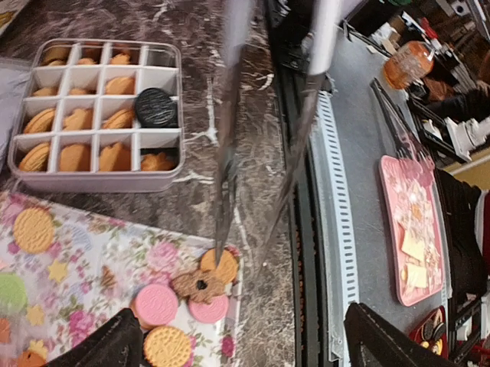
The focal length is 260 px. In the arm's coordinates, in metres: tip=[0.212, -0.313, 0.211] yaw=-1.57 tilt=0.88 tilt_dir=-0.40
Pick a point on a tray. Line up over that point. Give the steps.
Tray: at (155, 68)
Where the gripper would land: (168, 297)
Gap right in the picture ≈ -0.045 m
Gap up in the picture ≈ 0.249 m
Picture right, in the arm's axes = (cos(yaw), sin(yaw)) = (cos(-1.57), sin(-1.57)) = (0.001, -1.000)
Picture up, in the arm's axes = (-sin(yaw), cos(yaw)) = (1.000, 0.001)
Move = gap right × picture right + gap up × picture up = -0.045 × (0.001, -1.000) + 0.249 × (1.000, 0.001) = (0.249, 0.045) m
Goal = tip + move = (0.212, -0.313) + (0.249, 0.045) = (0.461, -0.268) m
Length of the move = √(0.249² + 0.045²) = 0.253 m
Lined up before moving (within 0.02 m)? 0.253 ≥ 0.02, so no
